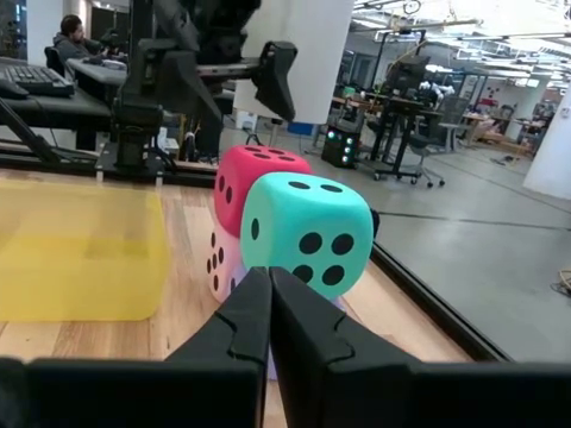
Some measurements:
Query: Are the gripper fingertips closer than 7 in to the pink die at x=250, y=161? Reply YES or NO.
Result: NO
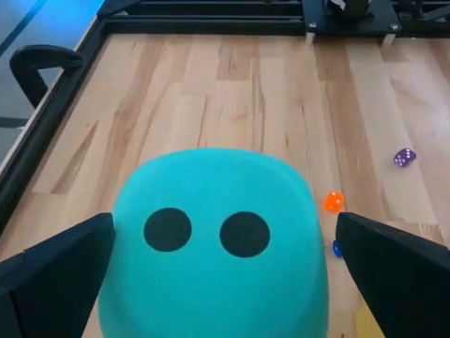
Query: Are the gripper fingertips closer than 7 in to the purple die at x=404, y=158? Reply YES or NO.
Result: NO
